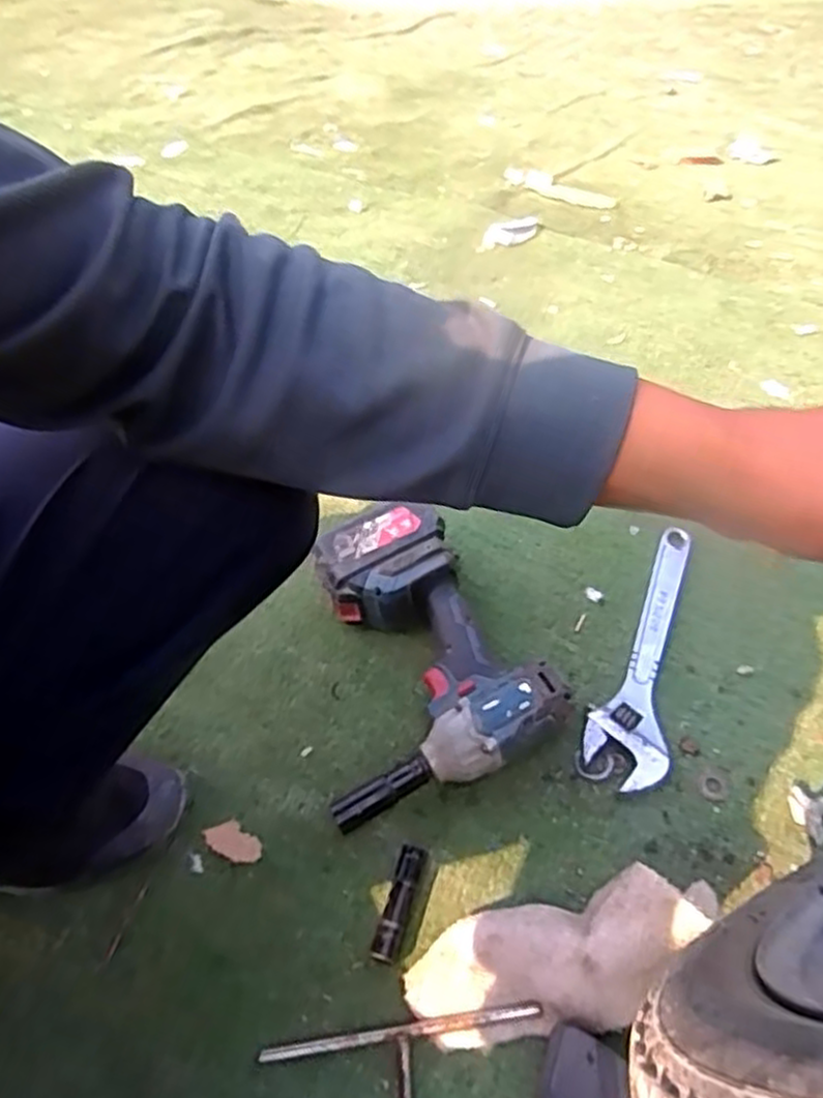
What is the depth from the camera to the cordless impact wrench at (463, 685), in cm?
64.9
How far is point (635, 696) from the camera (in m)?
0.673
